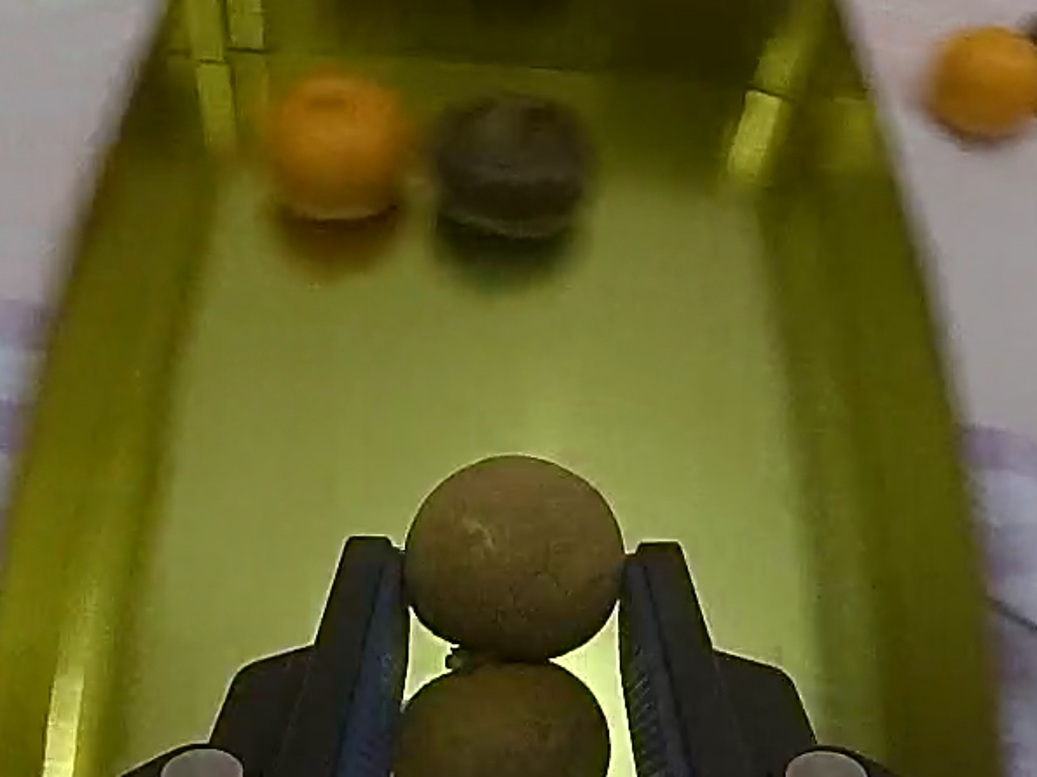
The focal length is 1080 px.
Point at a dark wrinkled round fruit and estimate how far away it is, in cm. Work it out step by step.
Position in the image: (508, 168)
Endpoints: (432, 175), (592, 175)
Apparent size = 592 - 432 = 160 px
Physical size ≈ 4.4 cm
Depth = focal length * physical size / apparent size = 1080 * 4.4 / 160 = 29.7 cm
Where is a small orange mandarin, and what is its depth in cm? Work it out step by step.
Position in the image: (339, 145)
Endpoints: (311, 73), (370, 220)
Apparent size = sqrt((370 - 311)^2 + (220 - 73)^2) = 158 px
Physical size ≈ 4.4 cm
Depth = focal length * physical size / apparent size = 1080 * 4.4 / 158 = 30.1 cm
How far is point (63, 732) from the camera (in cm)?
21.1
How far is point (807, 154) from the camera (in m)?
0.33
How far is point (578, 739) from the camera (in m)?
0.12
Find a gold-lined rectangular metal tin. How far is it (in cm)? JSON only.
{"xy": [906, 334], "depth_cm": 25.0}
